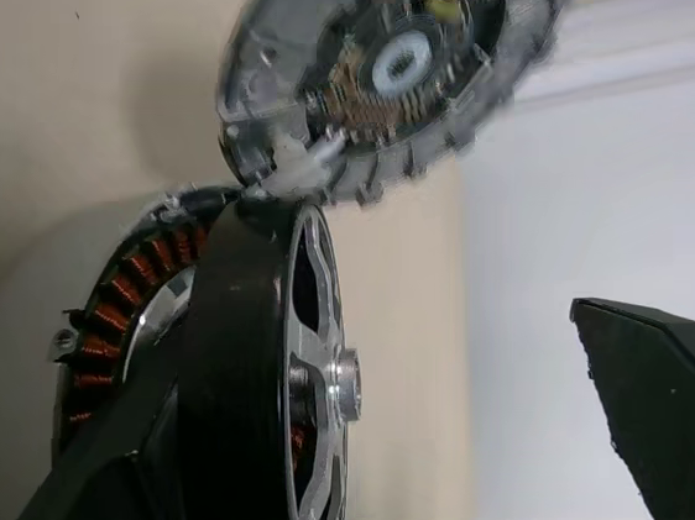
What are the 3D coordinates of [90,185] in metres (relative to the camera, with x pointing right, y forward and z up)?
(-0.056, 0.106, 0.016)

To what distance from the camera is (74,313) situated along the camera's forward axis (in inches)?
3.08

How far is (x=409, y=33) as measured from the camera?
11.1 cm

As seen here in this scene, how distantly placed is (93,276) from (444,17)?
0.09 meters

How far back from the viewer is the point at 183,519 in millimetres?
66

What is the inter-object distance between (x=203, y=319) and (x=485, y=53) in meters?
0.10

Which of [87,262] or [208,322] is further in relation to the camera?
[87,262]

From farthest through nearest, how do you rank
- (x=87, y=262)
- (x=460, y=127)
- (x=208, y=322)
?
(x=460, y=127)
(x=87, y=262)
(x=208, y=322)

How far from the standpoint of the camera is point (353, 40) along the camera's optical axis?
0.347 feet

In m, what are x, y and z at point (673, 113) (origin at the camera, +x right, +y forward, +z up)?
(0.545, 0.798, 0.247)

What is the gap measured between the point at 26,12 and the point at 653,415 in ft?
0.44

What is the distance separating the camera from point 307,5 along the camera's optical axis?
9.3cm

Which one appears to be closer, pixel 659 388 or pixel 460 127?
pixel 659 388

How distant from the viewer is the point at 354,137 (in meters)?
0.12

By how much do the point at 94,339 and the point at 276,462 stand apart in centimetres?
3.6

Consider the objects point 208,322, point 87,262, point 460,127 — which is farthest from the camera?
point 460,127

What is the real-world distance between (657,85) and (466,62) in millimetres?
897

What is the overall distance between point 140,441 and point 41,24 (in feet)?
0.28

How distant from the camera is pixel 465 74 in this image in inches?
4.80

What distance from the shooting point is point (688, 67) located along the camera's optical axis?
802 millimetres

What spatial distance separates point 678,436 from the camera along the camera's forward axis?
7.0cm

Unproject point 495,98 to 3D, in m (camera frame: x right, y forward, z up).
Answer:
(0.040, 0.132, 0.044)
